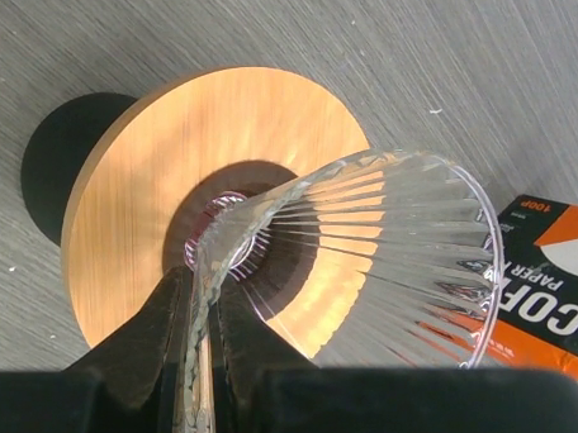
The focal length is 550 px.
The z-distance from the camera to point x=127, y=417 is 1.8in.
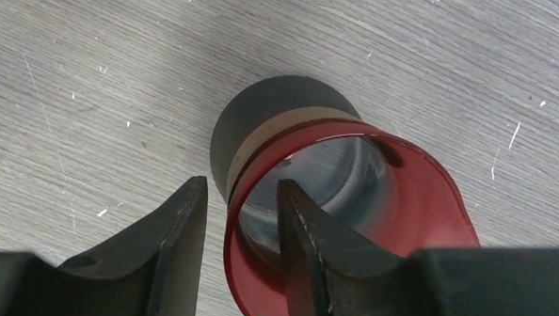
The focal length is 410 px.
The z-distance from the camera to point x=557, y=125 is 10.3in.
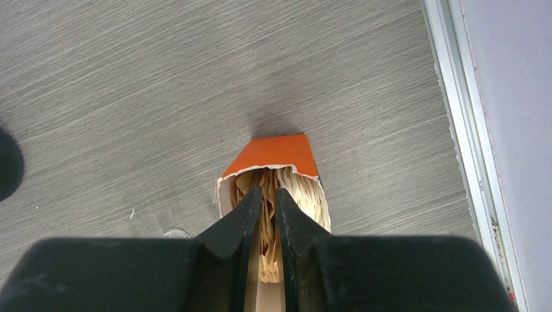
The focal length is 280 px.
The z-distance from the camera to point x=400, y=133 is 10.5in.
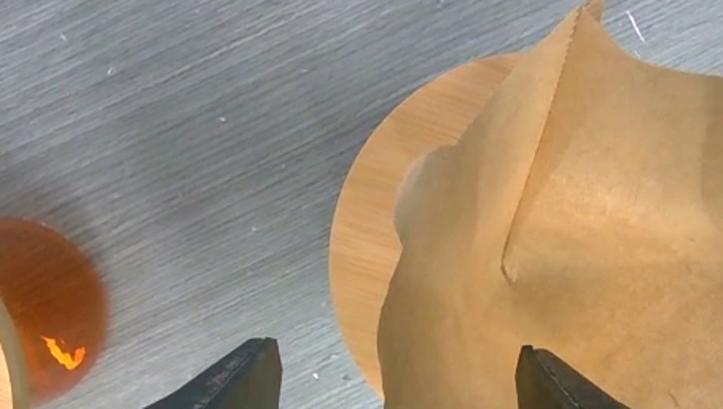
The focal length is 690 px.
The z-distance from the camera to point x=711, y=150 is 5.2in.
